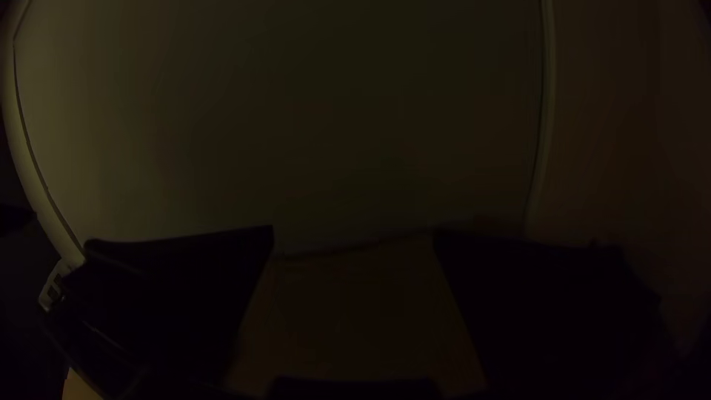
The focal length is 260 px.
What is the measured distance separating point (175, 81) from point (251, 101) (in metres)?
0.17

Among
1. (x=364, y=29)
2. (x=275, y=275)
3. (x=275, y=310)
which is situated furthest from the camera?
(x=275, y=275)

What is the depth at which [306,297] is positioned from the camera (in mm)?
467

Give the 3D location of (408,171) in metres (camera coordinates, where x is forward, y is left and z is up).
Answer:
(0.521, -0.112, -0.005)

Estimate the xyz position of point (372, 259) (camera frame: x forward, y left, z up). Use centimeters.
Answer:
(52.9, -4.1, -19.7)

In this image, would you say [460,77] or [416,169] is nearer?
[460,77]

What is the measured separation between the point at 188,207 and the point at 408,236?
21.51 inches

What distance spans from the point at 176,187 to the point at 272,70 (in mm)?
366

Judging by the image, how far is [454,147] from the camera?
0.50 meters

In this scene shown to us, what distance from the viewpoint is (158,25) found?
1.042 ft

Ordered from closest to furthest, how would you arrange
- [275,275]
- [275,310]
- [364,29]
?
1. [364,29]
2. [275,310]
3. [275,275]

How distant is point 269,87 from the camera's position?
0.41 metres

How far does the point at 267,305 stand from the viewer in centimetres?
45.5

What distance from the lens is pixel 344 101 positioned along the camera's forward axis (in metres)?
0.44

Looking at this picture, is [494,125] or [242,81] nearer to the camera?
[242,81]

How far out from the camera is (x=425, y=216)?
58.4cm

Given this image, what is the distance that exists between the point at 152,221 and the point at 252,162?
405 mm

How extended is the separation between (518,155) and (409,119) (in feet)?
1.00

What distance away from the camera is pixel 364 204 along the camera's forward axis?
0.55 m

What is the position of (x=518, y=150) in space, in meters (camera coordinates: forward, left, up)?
(0.522, -0.395, 0.044)

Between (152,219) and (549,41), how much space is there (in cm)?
110.4

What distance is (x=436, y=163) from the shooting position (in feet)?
1.70

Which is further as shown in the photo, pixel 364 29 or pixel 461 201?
pixel 461 201
